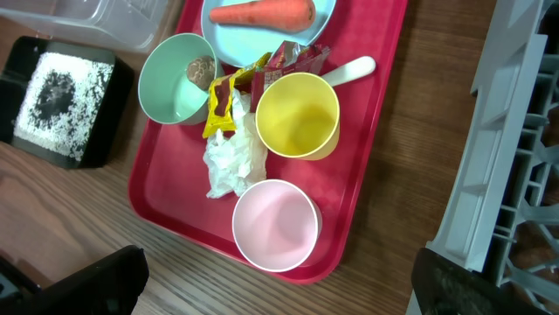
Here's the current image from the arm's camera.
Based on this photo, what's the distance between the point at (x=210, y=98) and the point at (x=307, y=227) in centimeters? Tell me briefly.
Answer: I get 17.6cm.
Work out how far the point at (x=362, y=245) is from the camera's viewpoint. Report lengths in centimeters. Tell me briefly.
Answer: 29.2cm, roughly.
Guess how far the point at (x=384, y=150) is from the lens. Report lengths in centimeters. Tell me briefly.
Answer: Roughly 30.0cm from the viewpoint.
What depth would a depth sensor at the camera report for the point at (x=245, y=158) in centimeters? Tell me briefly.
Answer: Looks like 29.7cm.
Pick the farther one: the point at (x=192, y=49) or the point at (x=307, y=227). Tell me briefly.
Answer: My answer is the point at (x=192, y=49).
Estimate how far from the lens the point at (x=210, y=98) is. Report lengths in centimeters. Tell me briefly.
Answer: I'd say 31.5cm.
